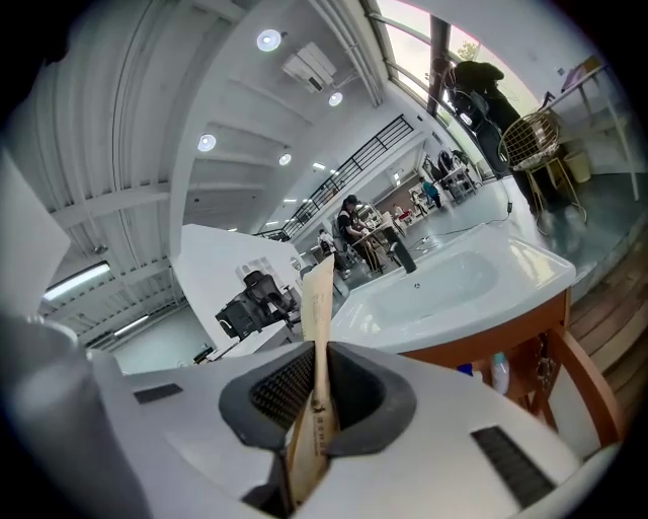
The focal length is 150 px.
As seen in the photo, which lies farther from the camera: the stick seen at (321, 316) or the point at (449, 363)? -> The point at (449, 363) lies farther out.
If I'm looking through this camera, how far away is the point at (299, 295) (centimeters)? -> 440.9 cm or so.
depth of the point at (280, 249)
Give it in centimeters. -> It's roughly 542.0 cm from the lens.
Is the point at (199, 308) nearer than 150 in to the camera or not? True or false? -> True
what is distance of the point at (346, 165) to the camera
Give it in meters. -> It's roughly 5.797 m from the lens.
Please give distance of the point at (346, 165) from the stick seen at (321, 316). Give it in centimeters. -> It's about 721.2 cm.
